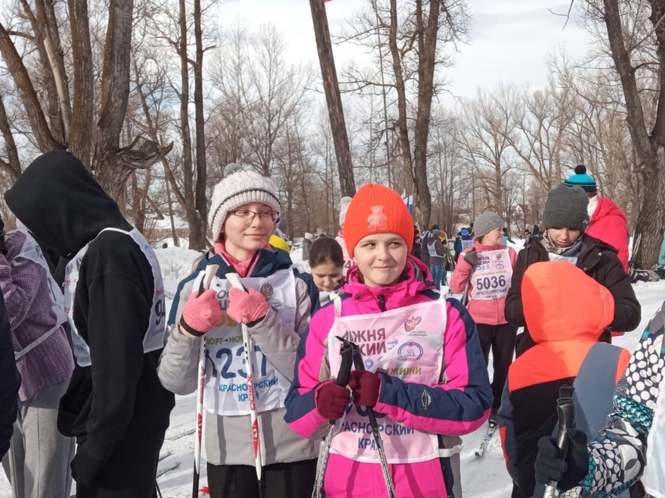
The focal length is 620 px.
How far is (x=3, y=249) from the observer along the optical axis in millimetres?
3260

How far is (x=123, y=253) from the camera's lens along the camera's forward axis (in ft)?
8.01

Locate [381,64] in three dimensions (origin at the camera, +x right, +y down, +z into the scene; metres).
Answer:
(1.65, -6.10, 20.90)

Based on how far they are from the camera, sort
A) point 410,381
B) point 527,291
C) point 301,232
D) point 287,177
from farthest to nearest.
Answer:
point 301,232
point 287,177
point 527,291
point 410,381

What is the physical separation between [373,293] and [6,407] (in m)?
1.63

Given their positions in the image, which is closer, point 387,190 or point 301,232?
point 387,190

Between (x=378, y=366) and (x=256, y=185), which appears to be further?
(x=256, y=185)

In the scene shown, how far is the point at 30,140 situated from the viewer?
24351mm

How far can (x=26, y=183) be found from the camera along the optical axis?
2.58 meters

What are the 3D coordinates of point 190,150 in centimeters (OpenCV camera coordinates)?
(-544, -376, 2440)

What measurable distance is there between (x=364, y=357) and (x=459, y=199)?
6594 centimetres

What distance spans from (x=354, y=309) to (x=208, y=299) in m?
0.59

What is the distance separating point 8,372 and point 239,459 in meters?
1.04

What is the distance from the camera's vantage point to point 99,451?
92.0 inches

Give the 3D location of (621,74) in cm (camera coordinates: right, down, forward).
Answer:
(709, -426, 1510)

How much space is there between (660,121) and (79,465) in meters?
16.9

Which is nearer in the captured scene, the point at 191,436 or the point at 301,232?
the point at 191,436

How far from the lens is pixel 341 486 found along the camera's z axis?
2.28 metres

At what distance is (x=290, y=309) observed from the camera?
9.35 ft

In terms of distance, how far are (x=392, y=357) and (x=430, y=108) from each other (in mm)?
16752

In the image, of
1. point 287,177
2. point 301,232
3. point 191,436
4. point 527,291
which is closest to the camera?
point 527,291

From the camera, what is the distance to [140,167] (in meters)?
8.85

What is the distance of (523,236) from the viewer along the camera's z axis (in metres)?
43.6
